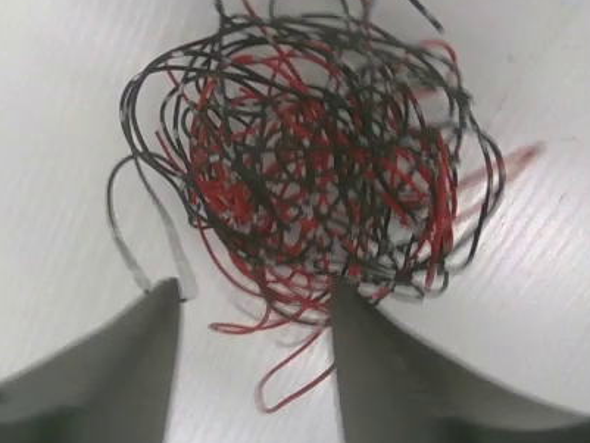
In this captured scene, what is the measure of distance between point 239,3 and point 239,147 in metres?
0.051

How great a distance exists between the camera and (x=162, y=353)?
121 millimetres

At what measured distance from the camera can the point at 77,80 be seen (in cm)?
21.3

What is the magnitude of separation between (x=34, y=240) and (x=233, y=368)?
0.094 meters

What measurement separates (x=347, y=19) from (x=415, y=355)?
0.456 ft

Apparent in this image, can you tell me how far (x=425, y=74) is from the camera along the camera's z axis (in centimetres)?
20.2

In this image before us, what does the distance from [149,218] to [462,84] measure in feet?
0.403

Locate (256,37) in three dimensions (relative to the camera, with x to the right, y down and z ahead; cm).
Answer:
(-1.3, -6.5, 20.4)

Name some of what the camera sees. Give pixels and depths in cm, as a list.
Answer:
- ball (306, 155): 20.3 cm

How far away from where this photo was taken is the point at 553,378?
213mm

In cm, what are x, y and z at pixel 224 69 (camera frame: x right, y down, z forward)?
(-2.5, -5.3, 20.1)

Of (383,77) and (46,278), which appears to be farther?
(46,278)

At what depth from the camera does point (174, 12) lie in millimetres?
206

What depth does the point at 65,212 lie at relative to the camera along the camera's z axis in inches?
8.68

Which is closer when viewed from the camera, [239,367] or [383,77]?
[383,77]

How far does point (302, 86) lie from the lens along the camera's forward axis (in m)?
0.203

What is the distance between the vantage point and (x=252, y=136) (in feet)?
0.671

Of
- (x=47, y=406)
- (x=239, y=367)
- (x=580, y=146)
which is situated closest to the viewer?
(x=47, y=406)
